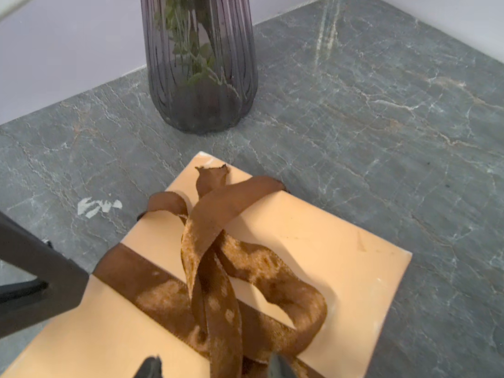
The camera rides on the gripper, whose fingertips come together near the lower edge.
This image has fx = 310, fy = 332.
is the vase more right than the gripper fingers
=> no
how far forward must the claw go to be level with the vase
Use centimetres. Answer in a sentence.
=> The gripper's remaining advance to be level with the vase is 19 cm.
